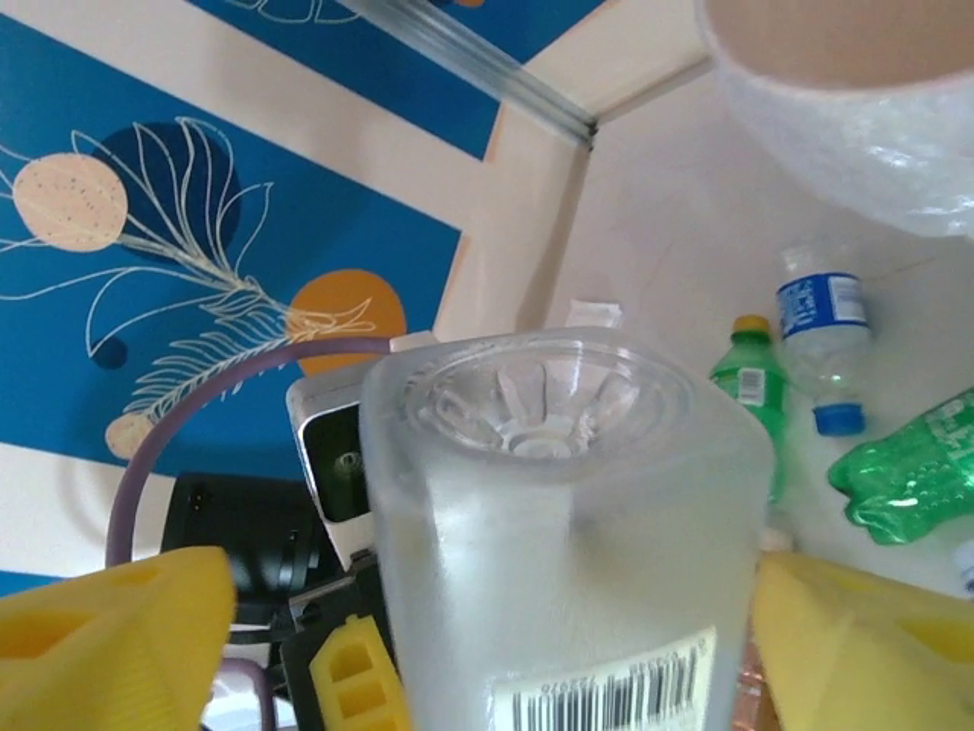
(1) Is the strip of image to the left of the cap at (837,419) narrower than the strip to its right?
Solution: No
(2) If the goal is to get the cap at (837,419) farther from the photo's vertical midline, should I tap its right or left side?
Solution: Left
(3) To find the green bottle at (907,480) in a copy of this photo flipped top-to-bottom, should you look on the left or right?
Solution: Right
